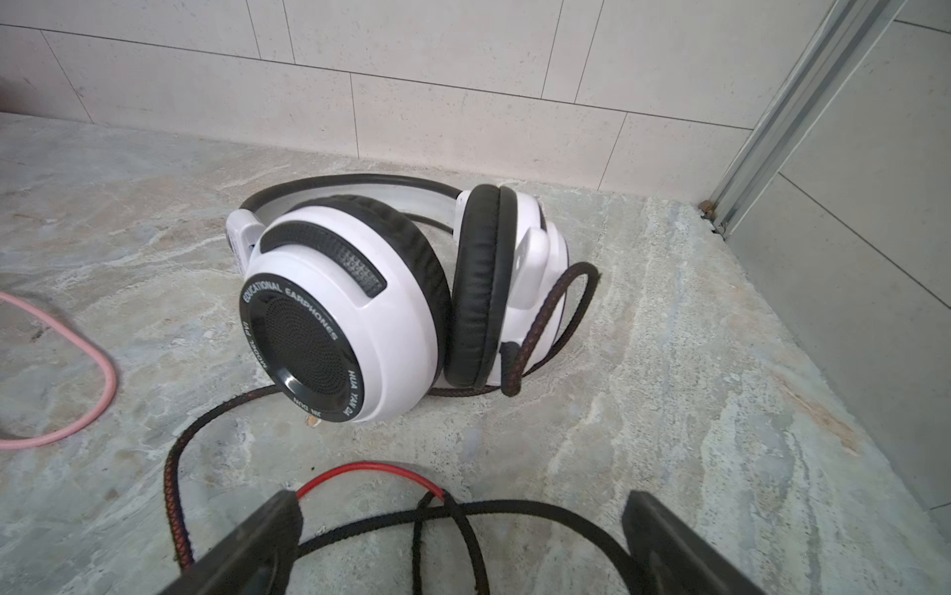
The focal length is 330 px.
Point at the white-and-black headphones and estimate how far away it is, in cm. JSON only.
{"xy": [354, 323], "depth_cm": 11.9}
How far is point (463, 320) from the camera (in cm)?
14.1
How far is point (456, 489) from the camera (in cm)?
16.6
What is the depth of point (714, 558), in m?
0.065
